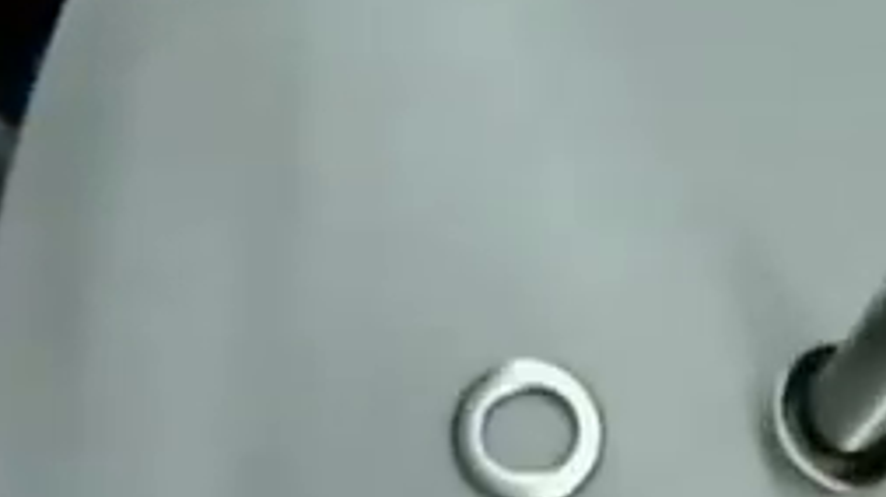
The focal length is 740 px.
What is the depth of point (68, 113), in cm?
24.4
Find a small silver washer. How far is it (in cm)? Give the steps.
Location: (534, 491)
Endpoints: (475, 382), (579, 486)
Span in pixels = √((579 − 475)² + (486 − 382)²) = 147 px
Actual span ≈ 3.6 cm
Distance = focal length × actual span / span in pixels = 740 × 3.6 / 147 = 18.1 cm
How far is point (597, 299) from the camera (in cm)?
19.4
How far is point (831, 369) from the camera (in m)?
0.147
